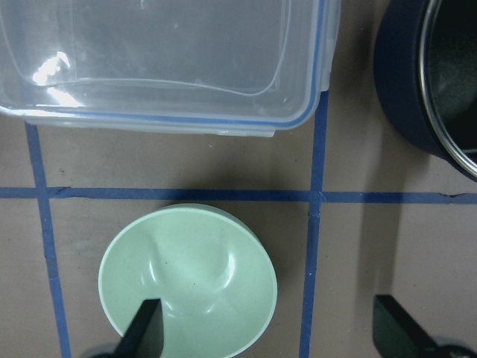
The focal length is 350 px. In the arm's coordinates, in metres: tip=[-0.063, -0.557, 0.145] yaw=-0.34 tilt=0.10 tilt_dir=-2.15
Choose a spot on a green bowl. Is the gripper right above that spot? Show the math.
Green bowl: at (191, 256)
Where the gripper would land: (257, 210)
Error right in the picture ≈ -0.061 m
Error up in the picture ≈ -0.042 m
Picture right, in the arm's axes = (cos(yaw), sin(yaw)) = (cos(-0.34), sin(-0.34)) = (0.943, -0.333)
Picture up, in the arm's axes = (-sin(yaw), cos(yaw)) = (0.333, 0.943)
Move = error right × picture right + error up × picture up = -0.061 × (0.943, -0.333) + (-0.042) × (0.333, 0.943) = (-0.072, -0.019) m
New position = tip + move = (-0.063, -0.557) + (-0.072, -0.019) = (-0.135, -0.576) m
Length of the move = √((-0.072)² + (-0.019)²) = 0.074 m
Lined up (within 0.02 m)? 0.074 ≥ 0.02, so no
